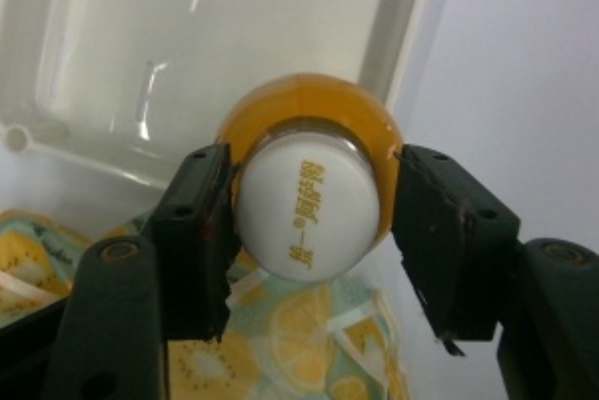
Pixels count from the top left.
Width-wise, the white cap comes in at 3.1 cm.
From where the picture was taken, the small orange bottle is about 9.3 cm away.
